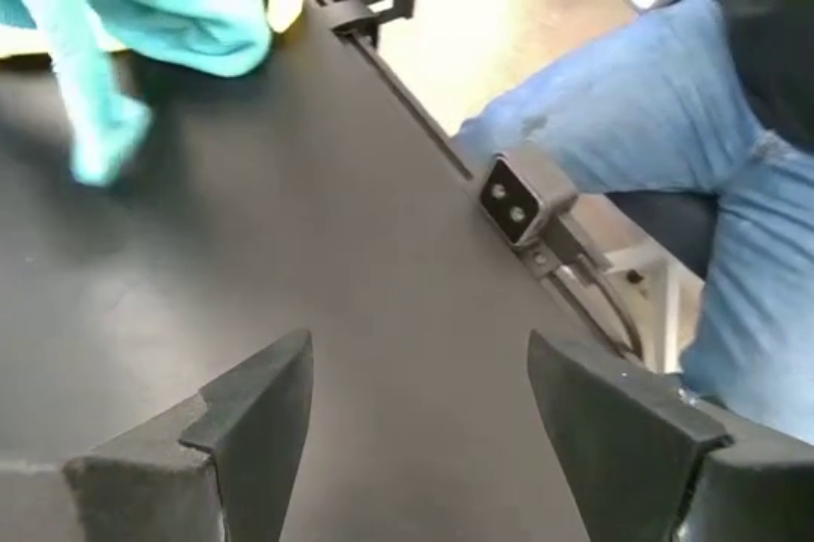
Wrist-cam up/down from the gripper axis toward the blue towel at (x=204, y=35): up
the blue towel at (x=204, y=35) forward separation from the gripper tips along the approach axis (centimeters): 26.7
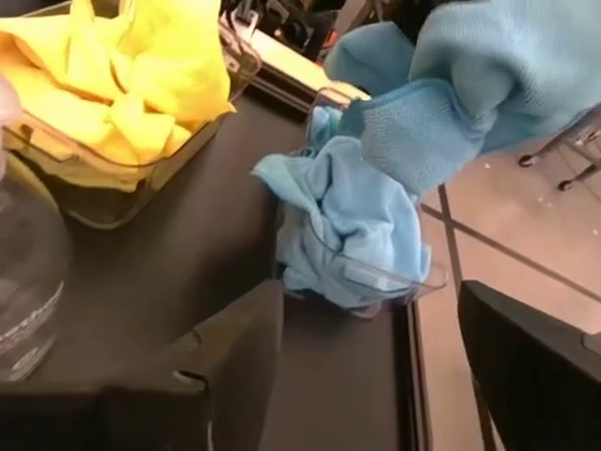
Wrist-cam up/down from the gripper axis toward the yellow cloth at (x=120, y=79): up
the towel at (x=353, y=254) forward separation from the gripper tips along the approach axis (centimeters): 24.9
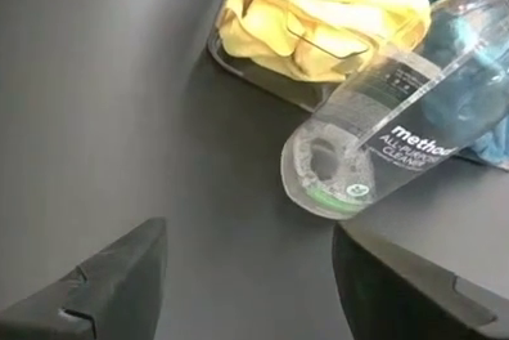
the bottle forward separation from the gripper tips along the approach axis (centimeters): 14.2
